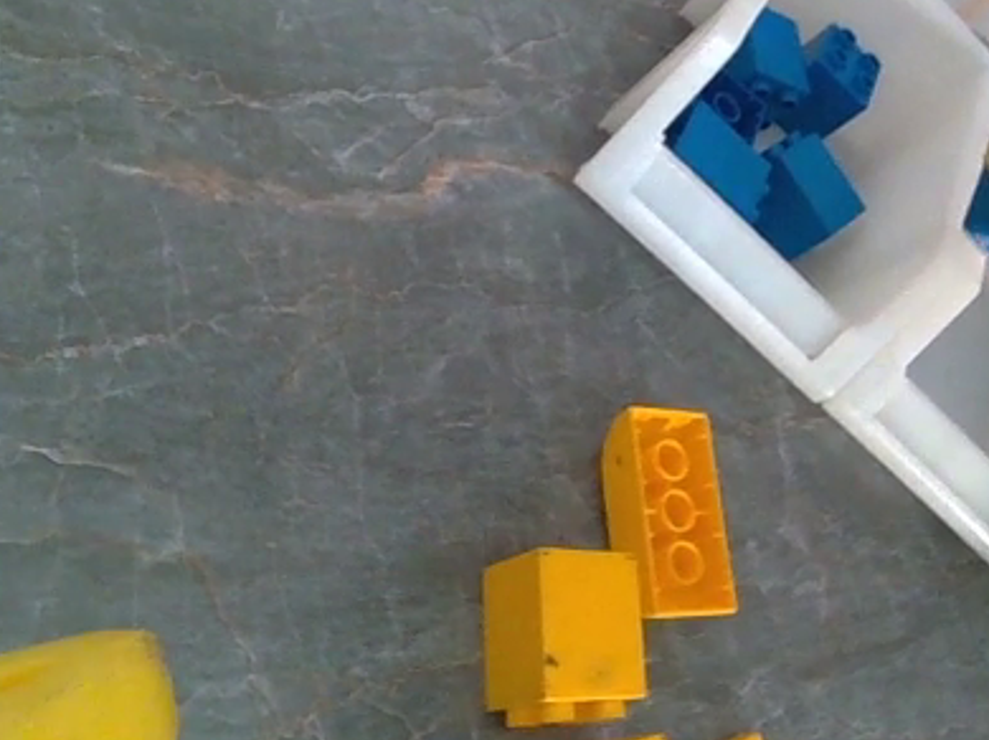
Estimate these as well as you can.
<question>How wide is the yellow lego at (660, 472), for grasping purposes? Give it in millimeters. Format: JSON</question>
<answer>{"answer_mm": 37}</answer>
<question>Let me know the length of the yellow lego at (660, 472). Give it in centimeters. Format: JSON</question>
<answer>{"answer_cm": 6}</answer>
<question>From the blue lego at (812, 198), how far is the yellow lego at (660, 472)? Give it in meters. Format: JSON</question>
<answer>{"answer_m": 0.14}</answer>
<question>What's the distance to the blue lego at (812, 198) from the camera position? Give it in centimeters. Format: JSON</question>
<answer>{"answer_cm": 39}</answer>
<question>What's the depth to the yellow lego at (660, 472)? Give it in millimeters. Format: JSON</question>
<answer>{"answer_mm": 310}</answer>
